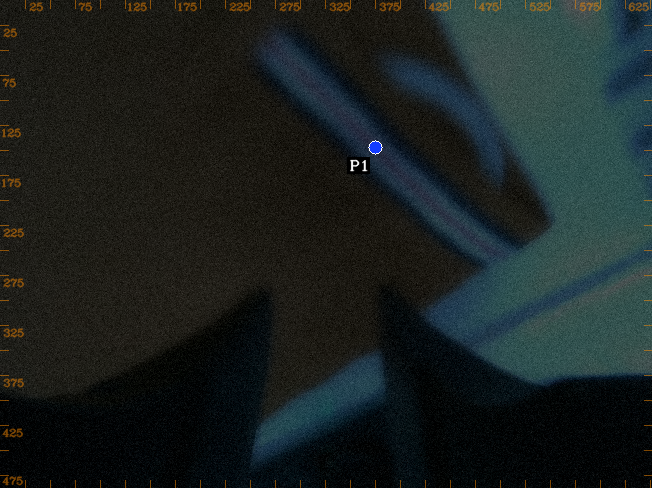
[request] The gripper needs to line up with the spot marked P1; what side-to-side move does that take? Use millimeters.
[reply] Right by 18mm.
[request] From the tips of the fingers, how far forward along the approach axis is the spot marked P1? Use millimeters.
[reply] Around 56mm.
